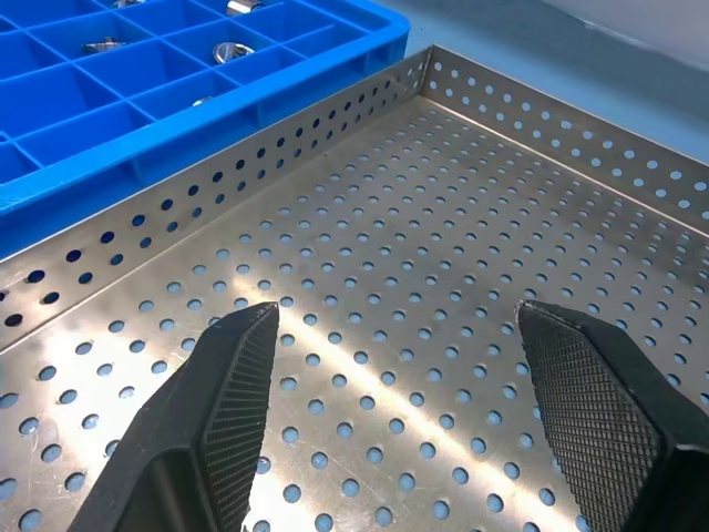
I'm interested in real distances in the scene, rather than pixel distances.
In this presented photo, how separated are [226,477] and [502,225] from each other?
266mm

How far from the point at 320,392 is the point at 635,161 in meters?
0.283

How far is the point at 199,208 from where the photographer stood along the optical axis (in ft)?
0.793

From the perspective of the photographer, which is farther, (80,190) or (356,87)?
(356,87)

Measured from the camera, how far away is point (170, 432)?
0.193 ft

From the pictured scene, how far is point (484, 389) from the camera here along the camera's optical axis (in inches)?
8.36

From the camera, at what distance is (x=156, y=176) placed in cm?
21.8

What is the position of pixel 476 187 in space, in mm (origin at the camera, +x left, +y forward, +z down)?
(-94, 317, -55)

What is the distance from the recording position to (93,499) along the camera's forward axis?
2.13 inches

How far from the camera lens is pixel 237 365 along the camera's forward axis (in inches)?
2.83

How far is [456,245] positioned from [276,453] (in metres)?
0.164

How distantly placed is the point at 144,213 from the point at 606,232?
0.964 ft

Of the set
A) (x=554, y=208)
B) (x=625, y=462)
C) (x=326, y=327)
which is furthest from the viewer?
(x=554, y=208)

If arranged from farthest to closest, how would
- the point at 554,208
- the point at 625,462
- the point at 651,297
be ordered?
the point at 554,208 > the point at 651,297 > the point at 625,462

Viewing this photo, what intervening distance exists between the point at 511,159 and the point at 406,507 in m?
0.272

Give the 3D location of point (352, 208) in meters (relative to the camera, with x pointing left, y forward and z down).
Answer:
(-0.004, 0.283, -0.035)

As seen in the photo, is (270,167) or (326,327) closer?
(326,327)

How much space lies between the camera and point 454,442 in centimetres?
19.4

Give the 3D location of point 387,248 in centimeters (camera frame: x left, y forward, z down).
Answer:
(-2.5, 26.6, -0.9)

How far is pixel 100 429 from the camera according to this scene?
0.176 metres

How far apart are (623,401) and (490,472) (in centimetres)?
14.3

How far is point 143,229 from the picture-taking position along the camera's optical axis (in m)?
0.217

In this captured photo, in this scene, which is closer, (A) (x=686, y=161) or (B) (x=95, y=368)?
(B) (x=95, y=368)
